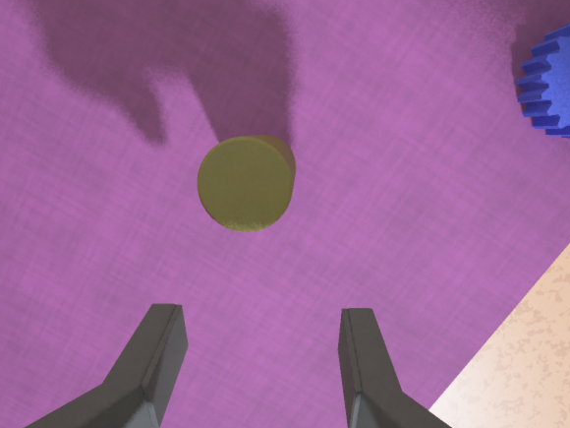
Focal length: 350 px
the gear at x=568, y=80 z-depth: 15.4 cm.
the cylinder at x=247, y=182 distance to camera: 12.2 cm.
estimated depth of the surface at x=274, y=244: 19.8 cm.
